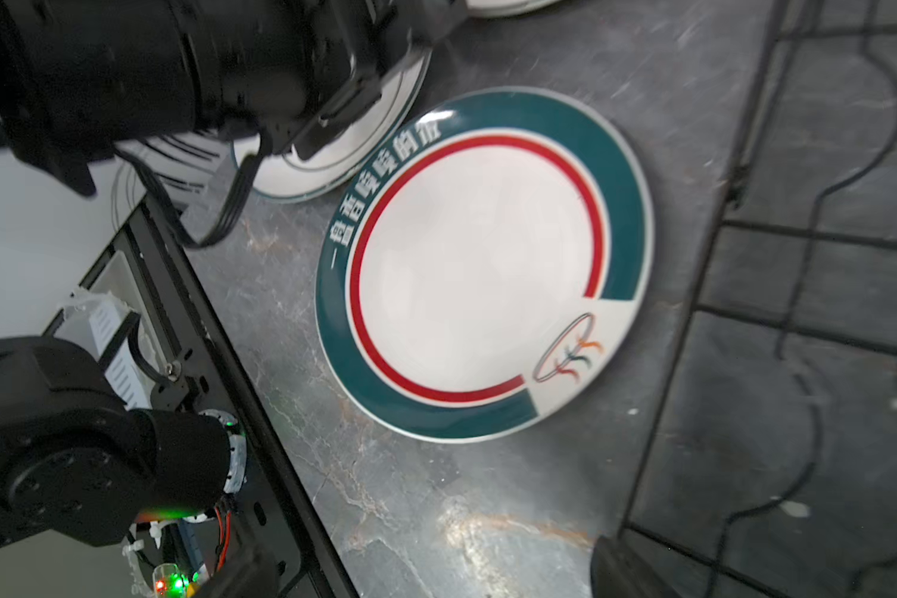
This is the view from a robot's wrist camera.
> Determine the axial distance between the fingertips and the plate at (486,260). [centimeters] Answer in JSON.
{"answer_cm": 17.1}
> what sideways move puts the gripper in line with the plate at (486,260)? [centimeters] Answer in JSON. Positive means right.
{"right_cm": 3.0}
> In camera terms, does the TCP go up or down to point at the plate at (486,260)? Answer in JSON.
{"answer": "up"}
